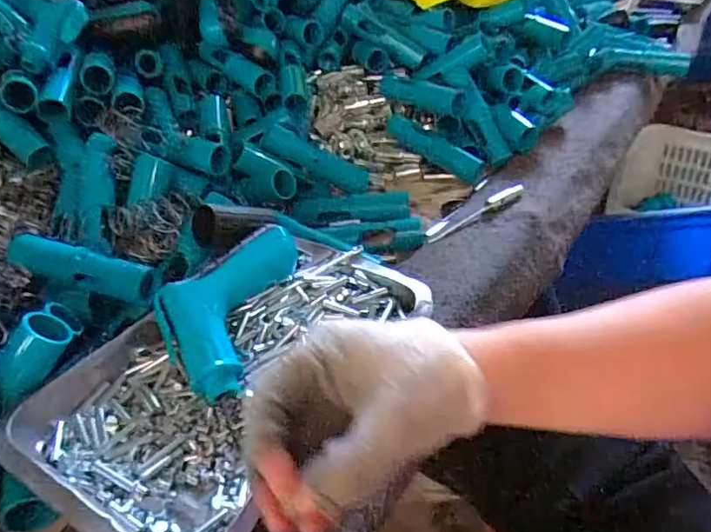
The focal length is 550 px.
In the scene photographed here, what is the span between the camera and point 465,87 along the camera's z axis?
625 millimetres

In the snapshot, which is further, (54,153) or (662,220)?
(662,220)

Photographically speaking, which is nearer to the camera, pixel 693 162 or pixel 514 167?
pixel 514 167

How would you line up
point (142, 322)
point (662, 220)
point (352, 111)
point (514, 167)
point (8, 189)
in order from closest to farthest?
point (142, 322), point (8, 189), point (514, 167), point (352, 111), point (662, 220)

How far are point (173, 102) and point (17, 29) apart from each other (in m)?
0.160

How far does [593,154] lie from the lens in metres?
0.642

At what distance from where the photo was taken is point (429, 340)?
0.248m

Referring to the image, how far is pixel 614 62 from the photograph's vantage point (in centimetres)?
79.0

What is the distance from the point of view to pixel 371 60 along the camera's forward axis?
72.4cm

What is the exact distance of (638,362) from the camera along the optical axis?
0.285m

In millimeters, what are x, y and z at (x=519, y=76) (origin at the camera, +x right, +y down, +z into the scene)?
(197, -228, 660)

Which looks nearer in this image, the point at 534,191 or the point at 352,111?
the point at 534,191

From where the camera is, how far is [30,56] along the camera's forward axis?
54.3 cm

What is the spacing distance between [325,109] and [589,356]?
1.674 feet

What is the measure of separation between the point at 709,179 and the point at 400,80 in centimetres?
97.7

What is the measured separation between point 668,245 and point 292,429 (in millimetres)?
750

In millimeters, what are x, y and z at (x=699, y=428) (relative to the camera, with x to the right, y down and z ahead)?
(190, 90, 302)

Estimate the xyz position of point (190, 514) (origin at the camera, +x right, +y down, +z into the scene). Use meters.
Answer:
(-0.088, 0.133, 0.296)

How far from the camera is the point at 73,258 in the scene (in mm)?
416

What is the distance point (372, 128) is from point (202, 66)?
8.39 inches

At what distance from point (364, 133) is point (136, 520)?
500 mm

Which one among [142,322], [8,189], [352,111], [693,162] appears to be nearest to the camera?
[142,322]

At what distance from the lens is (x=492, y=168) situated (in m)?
0.619
